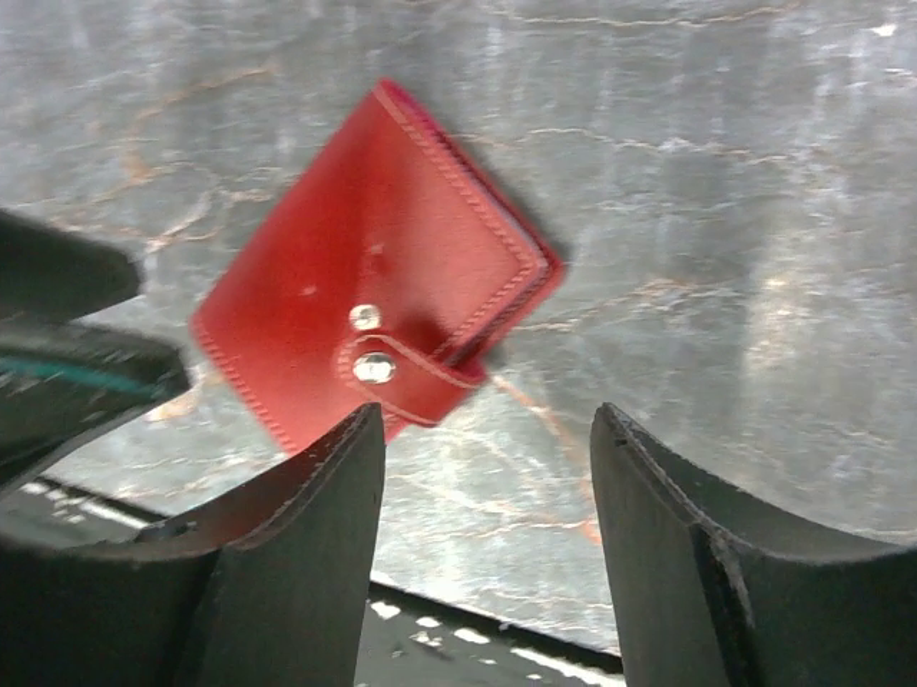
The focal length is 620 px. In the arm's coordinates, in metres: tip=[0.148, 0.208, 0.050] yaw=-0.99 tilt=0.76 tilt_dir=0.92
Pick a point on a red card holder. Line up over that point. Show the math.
Red card holder: at (393, 268)
Going straight down, the gripper lands at: (534, 373)
Gap right in the picture ≈ -0.039 m
Gap up in the picture ≈ 0.032 m
Picture right, in the arm's axes = (cos(yaw), sin(yaw)) = (cos(-0.99), sin(-0.99)) = (0.549, -0.836)
Picture up, in the arm's axes = (-sin(yaw), cos(yaw)) = (0.836, 0.549)
Move = gap right · picture right + gap up · picture up = -0.039 · (0.549, -0.836) + 0.032 · (0.836, 0.549) = (0.005, 0.050) m
New position = tip + move = (0.148, 0.208) + (0.005, 0.050) = (0.153, 0.258) m
Length of the move = √(0.005² + 0.050²) = 0.050 m
Lined up before the move (within 0.02 m)? 0.050 ≥ 0.02, so no
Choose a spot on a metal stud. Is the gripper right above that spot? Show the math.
Metal stud: at (373, 365)
Going straight down, the gripper lands at: (534, 373)
Gap right in the picture ≈ -0.044 m
Gap up in the picture ≈ 0.004 m
Picture right, in the arm's axes = (cos(yaw), sin(yaw)) = (cos(-0.99), sin(-0.99)) = (0.549, -0.836)
Picture up, in the arm's axes = (-sin(yaw), cos(yaw)) = (0.836, 0.549)
Move = gap right · picture right + gap up · picture up = -0.044 · (0.549, -0.836) + 0.004 · (0.836, 0.549) = (-0.021, 0.039) m
New position = tip + move = (0.148, 0.208) + (-0.021, 0.039) = (0.127, 0.247) m
Length of the move = √((-0.021)² + 0.039²) = 0.044 m
Lined up (within 0.02 m)? 0.044 ≥ 0.02, so no
